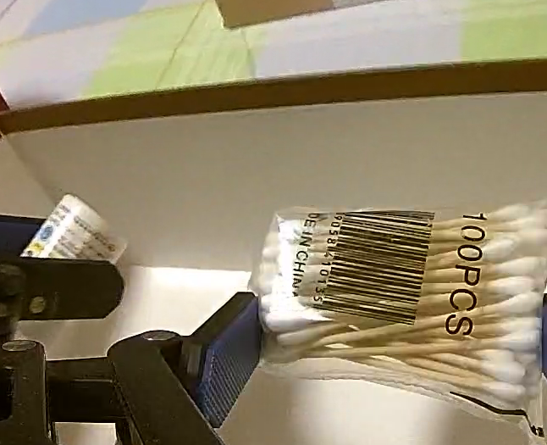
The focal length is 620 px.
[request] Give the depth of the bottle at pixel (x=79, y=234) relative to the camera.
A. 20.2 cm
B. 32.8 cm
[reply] A
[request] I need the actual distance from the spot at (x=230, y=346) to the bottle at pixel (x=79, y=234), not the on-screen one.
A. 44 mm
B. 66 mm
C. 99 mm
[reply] C
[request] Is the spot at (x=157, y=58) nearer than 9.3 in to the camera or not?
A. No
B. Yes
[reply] A
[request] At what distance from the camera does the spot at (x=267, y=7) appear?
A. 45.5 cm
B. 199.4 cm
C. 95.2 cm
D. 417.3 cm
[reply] A
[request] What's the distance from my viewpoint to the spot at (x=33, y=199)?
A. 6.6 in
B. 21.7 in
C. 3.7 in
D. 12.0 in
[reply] D
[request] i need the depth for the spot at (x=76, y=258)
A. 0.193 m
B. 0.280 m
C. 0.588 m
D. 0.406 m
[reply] A
